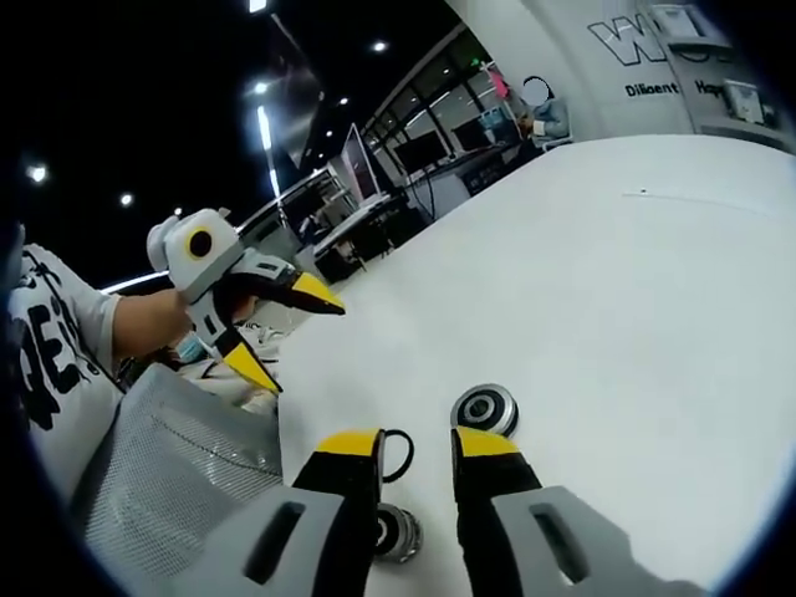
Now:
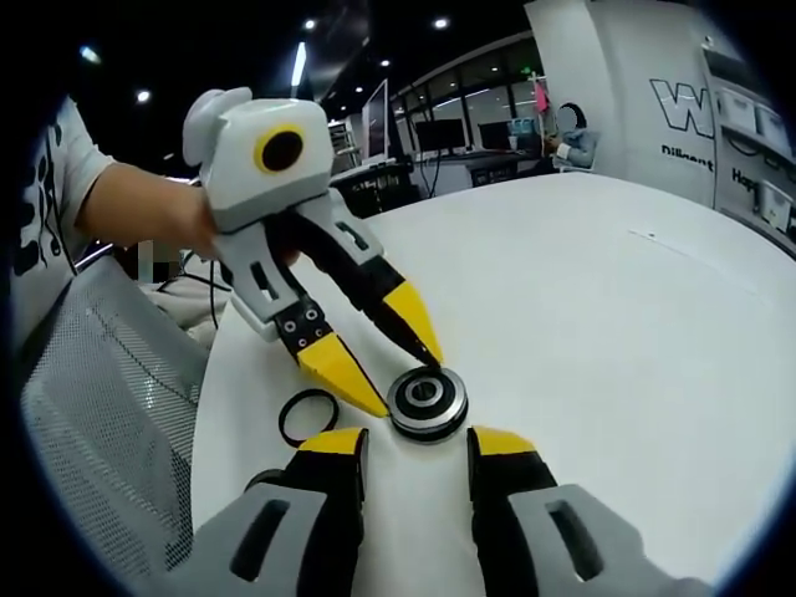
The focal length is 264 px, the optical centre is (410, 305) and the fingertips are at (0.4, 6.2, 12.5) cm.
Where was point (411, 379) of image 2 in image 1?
[467, 401]
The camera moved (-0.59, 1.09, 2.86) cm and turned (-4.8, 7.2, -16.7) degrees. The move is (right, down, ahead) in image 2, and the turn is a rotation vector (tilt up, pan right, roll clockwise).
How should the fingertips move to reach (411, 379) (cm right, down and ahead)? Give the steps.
Same point in image 1: (467, 401)
Lens distortion: too large to triangulate
Depth ≈ 13.5 cm
Right of the camera = (x − centre x) × depth / focal length = (411 − 410) × 13.5 / 264 = 0.1 cm
Down from the camera = (y − centre y) × depth / focal length = (379 − 305) × 13.5 / 264 = 3.8 cm
Offset = (right, down, depth) − fingertips = (0.1, 3.8, 13.5) − (0.4, 6.2, 12.5) = (-0.3, -2.4, 1.0) cm
Between the fingers? no
